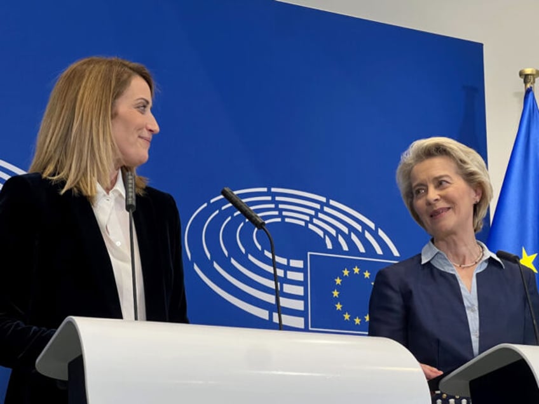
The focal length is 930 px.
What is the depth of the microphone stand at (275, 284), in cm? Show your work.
Edges: (264, 226), (282, 330)
Real size across the view ~ 27.0 cm
Apparent size = sqrt((282 - 264)**2 + (330 - 226)**2) = 106 px
Distance = focal length * real size / apparent size = 930 * 27.0 / 106 = 236.9 cm
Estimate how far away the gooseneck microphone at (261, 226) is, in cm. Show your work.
Edges: (222, 188), (282, 328)
Real size across the view ~ 38.4 cm
Apparent size = sqrt((282 - 222)**2 + (328 - 188)**2) = 152 px
Distance = focal length * real size / apparent size = 930 * 38.4 / 152 = 234.9 cm
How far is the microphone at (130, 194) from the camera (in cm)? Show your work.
Edges: (129, 169), (131, 213)
Real size across the view ~ 10.7 cm
Apparent size = sqrt((131 - 129)**2 + (213 - 169)**2) = 44 px
Distance = focal length * real size / apparent size = 930 * 10.7 / 44 = 226.2 cm
